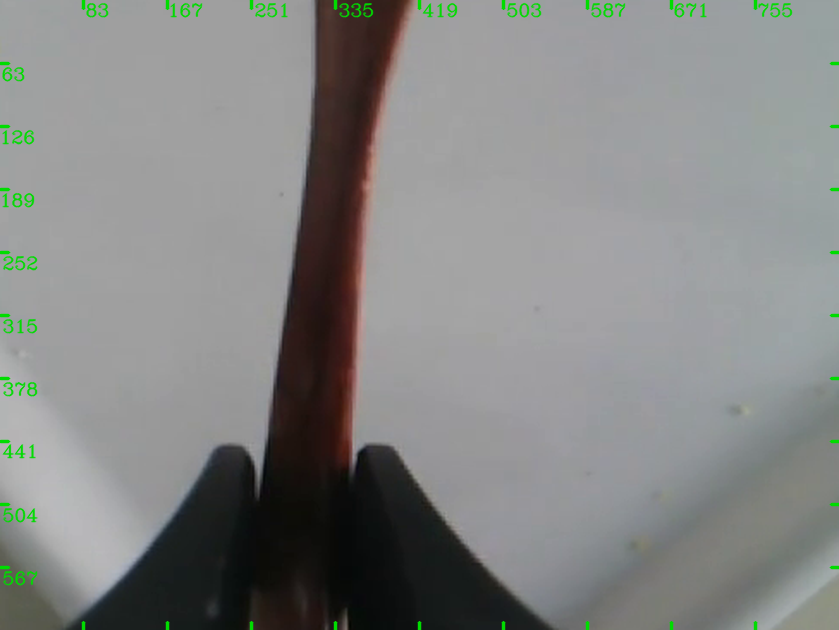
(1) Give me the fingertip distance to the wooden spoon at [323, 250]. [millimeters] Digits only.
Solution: 38
